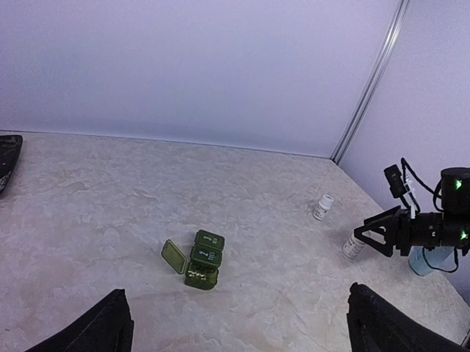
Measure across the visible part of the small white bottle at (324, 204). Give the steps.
Actual size: about 5.5 cm
Edges: (316, 218), (330, 196)
Apparent size = sqrt((330 - 316)^2 + (218 - 196)^2) = 26 px
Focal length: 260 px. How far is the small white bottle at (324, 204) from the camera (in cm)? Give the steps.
Depth = focal length * actual size / apparent size = 260 * 5.5 / 26 = 55.0 cm
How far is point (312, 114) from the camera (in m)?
0.785
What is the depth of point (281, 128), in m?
0.773
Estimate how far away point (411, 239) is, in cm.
33.9
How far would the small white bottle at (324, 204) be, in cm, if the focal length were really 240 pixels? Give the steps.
Depth = focal length * actual size / apparent size = 240 * 5.5 / 26 = 50.8 cm
